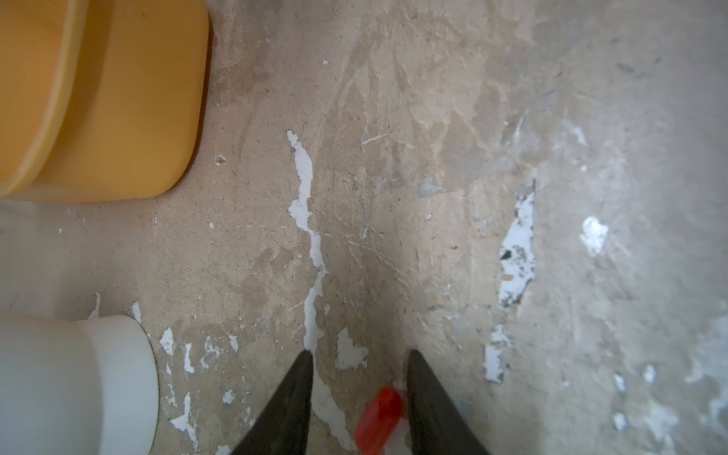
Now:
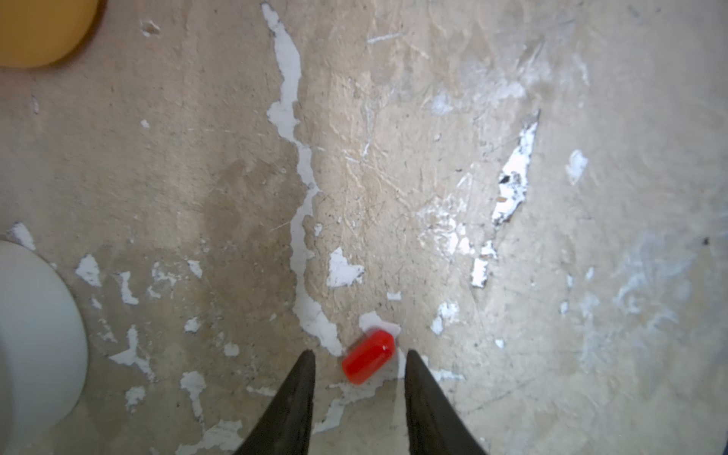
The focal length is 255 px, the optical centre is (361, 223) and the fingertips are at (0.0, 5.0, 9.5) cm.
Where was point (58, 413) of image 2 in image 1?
out of view
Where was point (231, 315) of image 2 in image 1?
[257, 390]
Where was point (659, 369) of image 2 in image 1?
out of view
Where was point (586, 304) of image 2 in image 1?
[656, 421]
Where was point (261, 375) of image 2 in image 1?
out of view
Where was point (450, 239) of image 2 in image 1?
[454, 322]
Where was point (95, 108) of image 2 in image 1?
[185, 217]
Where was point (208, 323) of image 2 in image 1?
[239, 397]
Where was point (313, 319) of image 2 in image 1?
[324, 403]
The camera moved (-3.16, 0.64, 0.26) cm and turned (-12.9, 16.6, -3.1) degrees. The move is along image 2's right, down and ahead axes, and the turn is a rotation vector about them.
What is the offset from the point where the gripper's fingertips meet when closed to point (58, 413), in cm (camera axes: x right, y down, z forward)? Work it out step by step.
In image 1: out of view, so can't triangulate
Depth by eye ≈ 12.8 cm
Right of the camera ≈ -15.2 cm
Down from the camera ≈ 8.9 cm
Offset = (right, down, depth) - fingertips = (-15.2, 8.9, 12.8) - (0.0, 5.0, 9.5) = (-15.2, 3.9, 3.3) cm
Between the fingers? no
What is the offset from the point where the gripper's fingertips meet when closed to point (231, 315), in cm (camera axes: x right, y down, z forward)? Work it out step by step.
In image 1: (257, 390)
Lens distortion: small
Corrected for the turn = (257, 390) rotated by (12.9, -16.6, 3.1) degrees = (168, 330)
Disparity in x = 168 - 231 = -63 px
Pixels from centre = 168 - 361 = -193 px
Depth = (focal length * move right - pixels from centre * move ahead) / disparity = (255 * (-3.16) - (-193) * 0.26) / (-63) = (-805.8 - (-50.18)) / (-63) = -755.62 / (-63) = 12.0 cm
Right of the camera ≈ -6.1 cm
Down from the camera ≈ 4.0 cm
Offset = (right, down, depth) - fingertips = (-6.1, 4.0, 12.0) - (0.0, 5.0, 9.5) = (-6.1, -1.0, 2.5) cm
Between the fingers? no
